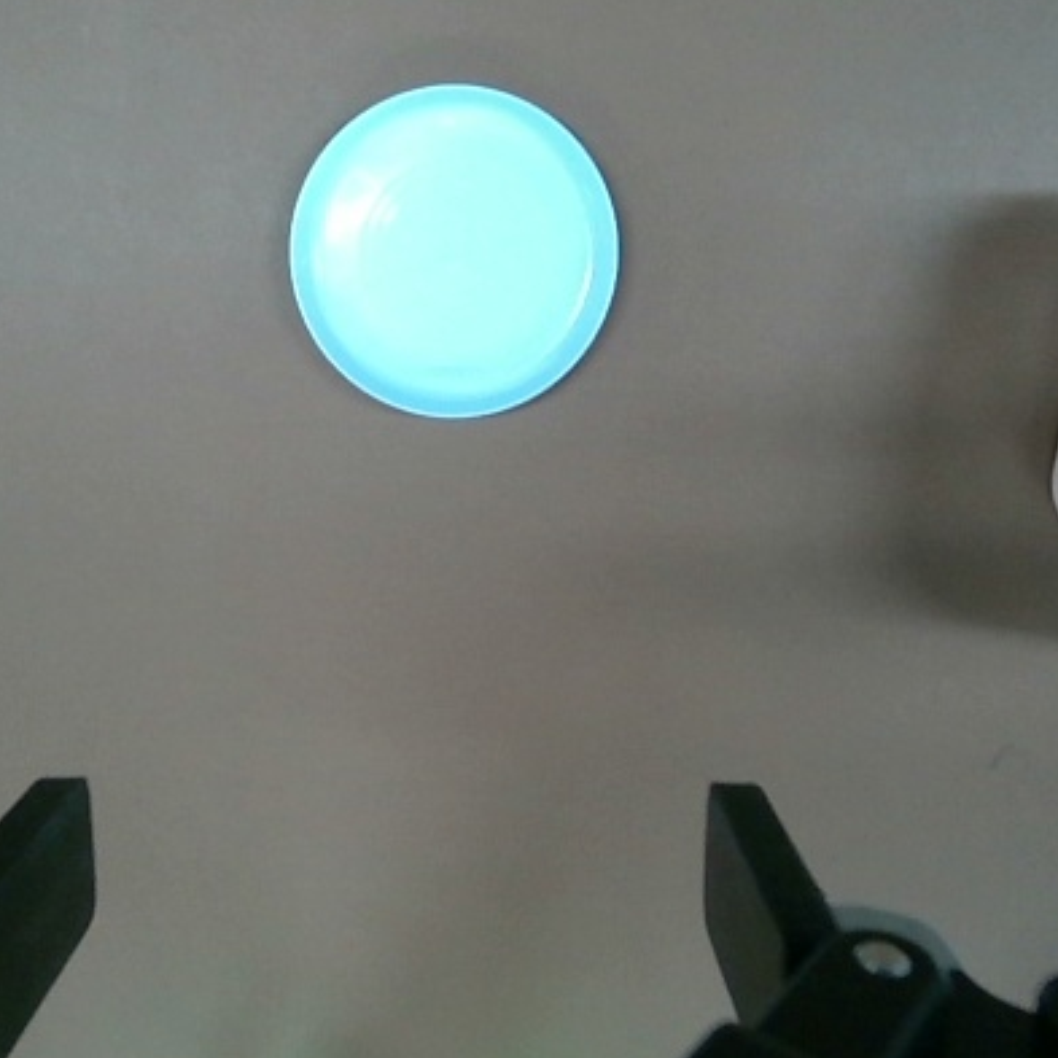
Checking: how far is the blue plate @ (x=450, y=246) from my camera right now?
I'd say 23.6 in.
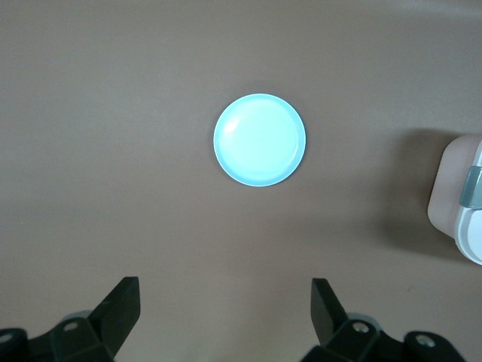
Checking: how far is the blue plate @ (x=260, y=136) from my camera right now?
I'd say 23.6 in.
